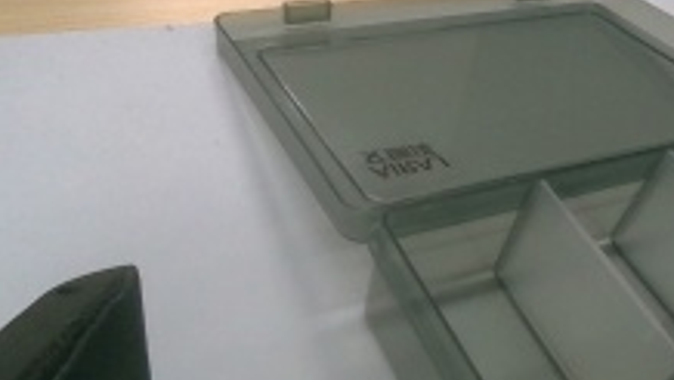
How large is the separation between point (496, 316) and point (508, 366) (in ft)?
0.054

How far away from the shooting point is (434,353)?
143mm

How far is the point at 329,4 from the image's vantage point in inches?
11.36

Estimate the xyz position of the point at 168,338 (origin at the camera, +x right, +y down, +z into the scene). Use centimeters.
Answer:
(-4.5, 4.0, 18.0)

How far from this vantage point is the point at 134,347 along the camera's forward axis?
0.284ft

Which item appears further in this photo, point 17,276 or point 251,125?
point 251,125

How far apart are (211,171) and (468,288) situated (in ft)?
0.304

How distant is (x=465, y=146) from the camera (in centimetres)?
24.6

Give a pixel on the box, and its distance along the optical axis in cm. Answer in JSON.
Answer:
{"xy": [567, 270], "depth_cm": 17.4}

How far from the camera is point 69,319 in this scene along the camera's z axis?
76 mm

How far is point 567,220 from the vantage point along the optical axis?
171 mm

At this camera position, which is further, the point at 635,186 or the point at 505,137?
the point at 505,137

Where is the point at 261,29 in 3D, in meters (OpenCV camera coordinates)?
(-0.030, -0.064, 0.280)

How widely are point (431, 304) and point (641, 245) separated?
10.2cm

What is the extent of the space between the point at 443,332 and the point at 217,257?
0.278ft

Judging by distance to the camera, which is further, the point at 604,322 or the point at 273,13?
the point at 273,13

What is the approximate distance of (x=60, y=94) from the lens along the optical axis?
243mm

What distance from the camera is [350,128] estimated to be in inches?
9.58
